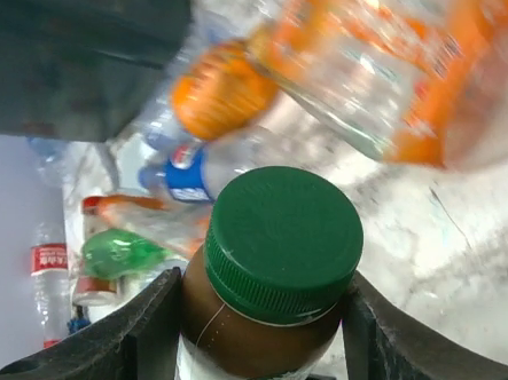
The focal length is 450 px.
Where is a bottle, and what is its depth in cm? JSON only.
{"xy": [271, 274], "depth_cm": 10.4}
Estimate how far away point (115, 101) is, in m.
0.54
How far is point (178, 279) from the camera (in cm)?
13.6
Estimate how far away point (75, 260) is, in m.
0.77
